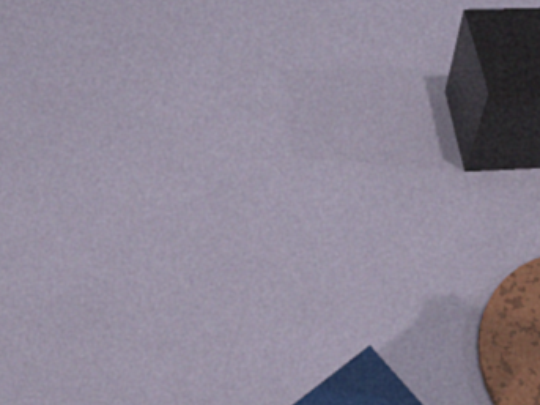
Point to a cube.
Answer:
[523,89]

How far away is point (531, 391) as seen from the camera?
0.761 ft

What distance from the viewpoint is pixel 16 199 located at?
29.7 cm

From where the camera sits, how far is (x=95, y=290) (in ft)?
0.886

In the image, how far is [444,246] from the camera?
0.895ft

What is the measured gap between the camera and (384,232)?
27.8cm

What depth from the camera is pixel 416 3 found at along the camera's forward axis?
36.2cm
